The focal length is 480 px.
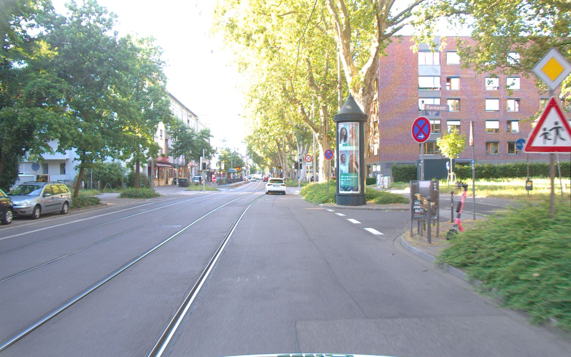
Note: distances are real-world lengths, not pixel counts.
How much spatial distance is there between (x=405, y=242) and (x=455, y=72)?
65444 millimetres

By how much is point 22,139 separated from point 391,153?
50442 millimetres

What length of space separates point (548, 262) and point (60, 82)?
89.1 ft

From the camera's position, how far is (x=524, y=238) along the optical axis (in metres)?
6.13

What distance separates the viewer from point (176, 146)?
74.6 meters

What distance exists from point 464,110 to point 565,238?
6965 cm

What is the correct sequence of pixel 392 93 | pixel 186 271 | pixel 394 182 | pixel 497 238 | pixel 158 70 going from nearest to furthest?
pixel 497 238, pixel 186 271, pixel 158 70, pixel 394 182, pixel 392 93

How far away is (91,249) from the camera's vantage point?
33.7 ft

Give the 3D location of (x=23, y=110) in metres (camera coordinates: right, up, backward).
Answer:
(-13.98, 3.24, -25.18)

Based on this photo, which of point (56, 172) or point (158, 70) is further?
point (56, 172)

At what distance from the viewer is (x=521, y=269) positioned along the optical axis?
19.2ft

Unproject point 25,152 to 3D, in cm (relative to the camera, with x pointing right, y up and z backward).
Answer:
(-1682, 142, -3051)

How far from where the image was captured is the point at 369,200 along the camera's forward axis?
25606 millimetres

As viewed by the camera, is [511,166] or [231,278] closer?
[231,278]

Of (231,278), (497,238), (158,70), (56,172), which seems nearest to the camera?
(497,238)

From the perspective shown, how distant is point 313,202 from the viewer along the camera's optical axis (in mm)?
28555

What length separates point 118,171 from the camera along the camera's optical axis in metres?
50.0

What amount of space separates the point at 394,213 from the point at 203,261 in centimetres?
1162

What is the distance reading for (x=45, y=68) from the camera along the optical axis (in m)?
28.9

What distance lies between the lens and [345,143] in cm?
2406

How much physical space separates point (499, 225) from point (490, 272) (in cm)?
90

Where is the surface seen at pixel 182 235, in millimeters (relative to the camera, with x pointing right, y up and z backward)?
(-2827, -1508, -12643)

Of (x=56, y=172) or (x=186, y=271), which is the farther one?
(x=56, y=172)
